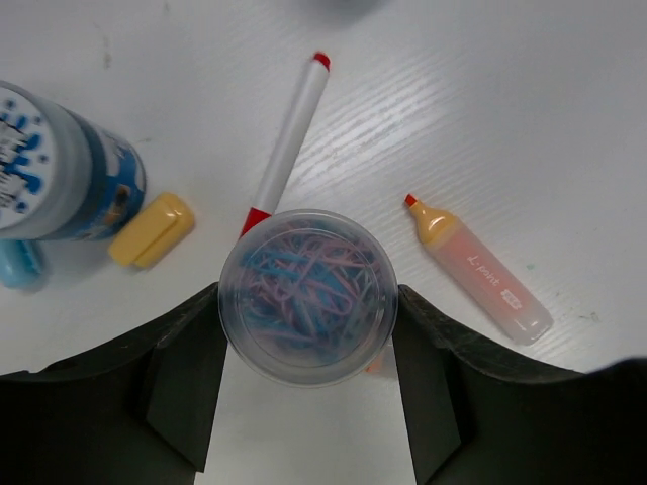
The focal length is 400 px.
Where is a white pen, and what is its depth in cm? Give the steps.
Location: (293, 131)
Endpoints: (275, 142), (298, 151)
Span in the image = sqrt((298 - 275)**2 + (151 - 142)**2) = 25 px
True span ~ 1.4 cm
Distance from the camera = focal length * true span / span in the image = 400 * 1.4 / 25 = 22.4 cm
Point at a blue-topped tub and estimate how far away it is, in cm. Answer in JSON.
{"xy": [61, 167], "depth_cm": 15.4}
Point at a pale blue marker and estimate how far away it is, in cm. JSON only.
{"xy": [15, 265], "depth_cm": 20.8}
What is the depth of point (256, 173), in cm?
22.1
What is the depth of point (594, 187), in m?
0.217
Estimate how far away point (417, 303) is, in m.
0.118
